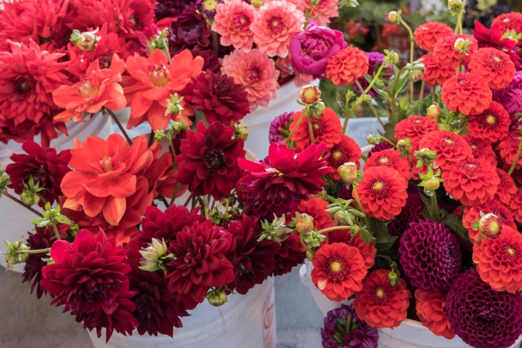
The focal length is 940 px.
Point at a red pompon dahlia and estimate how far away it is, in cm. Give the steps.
Location: (91, 282)
Endpoints: (64, 240), (125, 334)
Span in pixels = sqrt((125 - 64)^2 + (334 - 240)^2) = 112 px
True span ≈ 13.3 cm
Depth = focal length * true span / span in pixels = 940 * 13.3 / 112 = 111.6 cm
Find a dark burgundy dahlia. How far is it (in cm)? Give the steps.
Location: (483, 313)
Endpoints: (450, 288), (519, 337)
Span in pixels = sqrt((519 - 450)^2 + (337 - 288)^2) = 85 px
True span ≈ 10.2 cm
Depth = focal length * true span / span in pixels = 940 * 10.2 / 85 = 112.8 cm
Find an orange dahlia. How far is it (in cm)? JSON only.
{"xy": [505, 260], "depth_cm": 112.1}
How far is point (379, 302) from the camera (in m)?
1.220
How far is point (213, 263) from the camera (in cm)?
112.9
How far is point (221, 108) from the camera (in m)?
1.324
